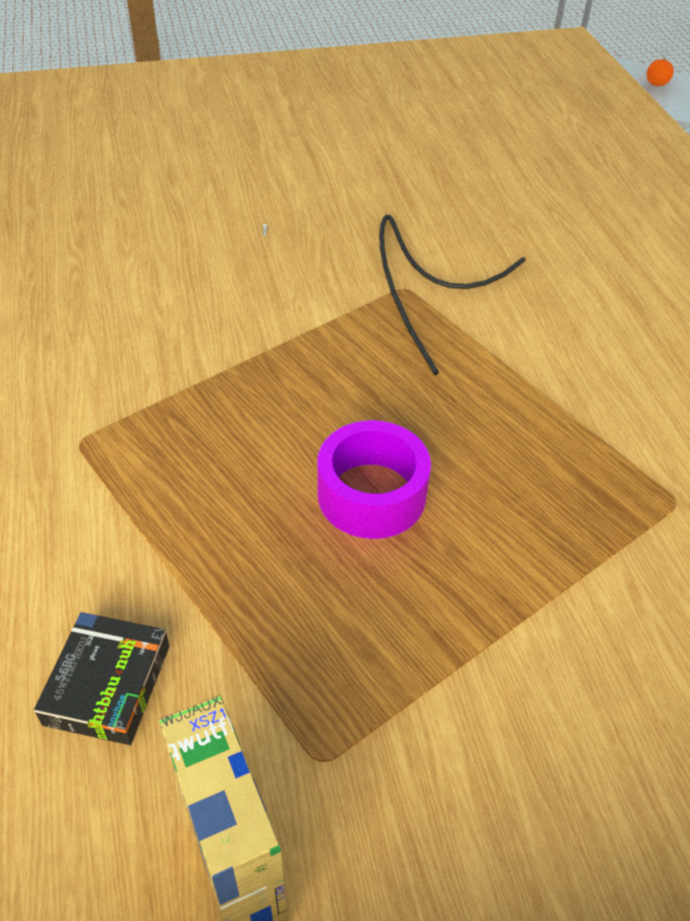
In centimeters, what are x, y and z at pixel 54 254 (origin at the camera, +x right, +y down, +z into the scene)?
(-35.4, -25.1, 106.8)

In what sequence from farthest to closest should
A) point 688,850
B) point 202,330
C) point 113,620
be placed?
point 202,330
point 113,620
point 688,850

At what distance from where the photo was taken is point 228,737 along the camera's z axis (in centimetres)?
50.0

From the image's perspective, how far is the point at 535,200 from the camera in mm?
1172

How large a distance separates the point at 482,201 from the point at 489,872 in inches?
33.40

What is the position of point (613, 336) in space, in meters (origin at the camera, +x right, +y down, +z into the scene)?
(0.303, -0.139, 0.989)

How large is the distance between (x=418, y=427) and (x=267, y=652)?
29.0 centimetres

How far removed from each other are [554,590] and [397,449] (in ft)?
0.63

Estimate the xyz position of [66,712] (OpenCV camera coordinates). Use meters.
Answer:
(-0.205, 0.186, 0.646)

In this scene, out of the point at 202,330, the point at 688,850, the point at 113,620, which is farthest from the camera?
the point at 202,330

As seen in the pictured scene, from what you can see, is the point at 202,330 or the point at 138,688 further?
the point at 202,330

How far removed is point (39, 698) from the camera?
654 mm

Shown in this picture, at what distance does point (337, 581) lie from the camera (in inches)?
29.89

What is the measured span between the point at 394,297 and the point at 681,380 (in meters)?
0.33

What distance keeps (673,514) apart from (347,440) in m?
0.31

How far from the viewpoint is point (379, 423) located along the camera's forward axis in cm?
82.0

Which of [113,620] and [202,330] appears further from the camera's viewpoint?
[202,330]

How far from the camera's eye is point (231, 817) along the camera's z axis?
471 mm

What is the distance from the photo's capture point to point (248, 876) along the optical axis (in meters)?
0.47

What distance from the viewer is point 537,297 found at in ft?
3.39

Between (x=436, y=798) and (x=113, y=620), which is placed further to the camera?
(x=113, y=620)

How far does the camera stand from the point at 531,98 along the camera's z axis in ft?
4.47

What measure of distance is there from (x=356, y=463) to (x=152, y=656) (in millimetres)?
274
